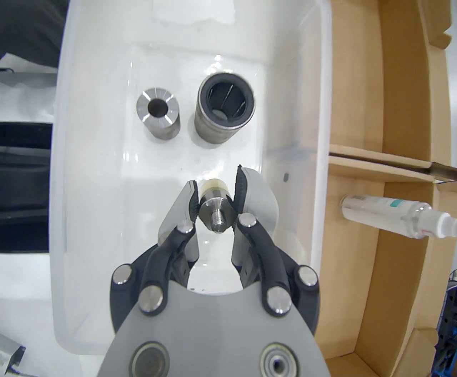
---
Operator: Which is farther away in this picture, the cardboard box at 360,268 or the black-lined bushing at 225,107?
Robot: the cardboard box
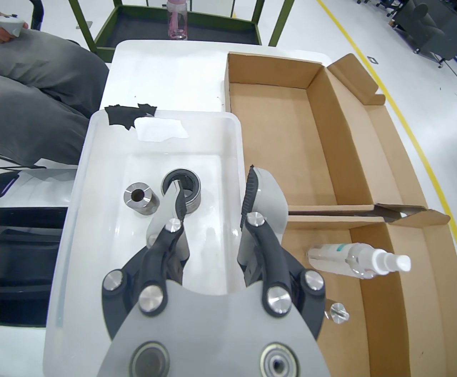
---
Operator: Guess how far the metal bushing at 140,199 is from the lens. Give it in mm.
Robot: ~247 millimeters
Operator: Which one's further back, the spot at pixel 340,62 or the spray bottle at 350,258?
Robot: the spot at pixel 340,62
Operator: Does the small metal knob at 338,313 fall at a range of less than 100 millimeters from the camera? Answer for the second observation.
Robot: no
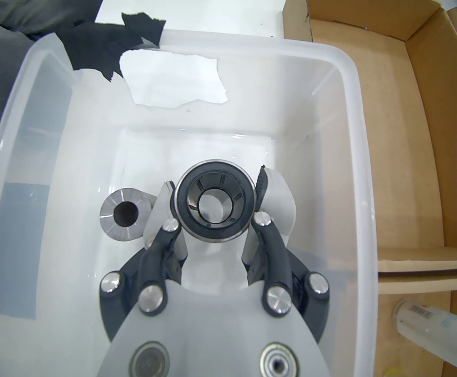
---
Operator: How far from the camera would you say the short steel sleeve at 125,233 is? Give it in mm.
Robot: ~119 millimeters
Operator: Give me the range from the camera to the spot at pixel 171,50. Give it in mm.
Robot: ~101 millimeters
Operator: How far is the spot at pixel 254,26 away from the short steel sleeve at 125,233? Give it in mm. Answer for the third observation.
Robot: ~294 millimeters
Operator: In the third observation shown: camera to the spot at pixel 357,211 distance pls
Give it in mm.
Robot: ~82 millimeters
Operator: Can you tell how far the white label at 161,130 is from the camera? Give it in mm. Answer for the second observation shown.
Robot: ~260 millimeters
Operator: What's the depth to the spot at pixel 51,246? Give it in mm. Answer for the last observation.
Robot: ~133 millimeters
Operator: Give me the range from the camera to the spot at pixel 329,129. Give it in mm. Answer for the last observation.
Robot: ~108 millimeters
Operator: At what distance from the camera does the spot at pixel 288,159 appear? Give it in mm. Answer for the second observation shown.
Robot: ~338 millimeters
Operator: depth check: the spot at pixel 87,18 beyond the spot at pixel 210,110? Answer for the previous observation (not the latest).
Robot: yes
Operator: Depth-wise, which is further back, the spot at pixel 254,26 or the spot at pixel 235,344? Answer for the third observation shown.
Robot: the spot at pixel 254,26
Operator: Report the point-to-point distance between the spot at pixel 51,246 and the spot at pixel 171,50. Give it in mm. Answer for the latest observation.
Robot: ~177 millimeters
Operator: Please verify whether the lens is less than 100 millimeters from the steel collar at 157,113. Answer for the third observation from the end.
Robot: no
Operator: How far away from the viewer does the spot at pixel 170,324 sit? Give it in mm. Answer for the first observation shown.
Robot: ~51 millimeters
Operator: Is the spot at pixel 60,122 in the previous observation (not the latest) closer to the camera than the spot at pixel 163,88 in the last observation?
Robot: no
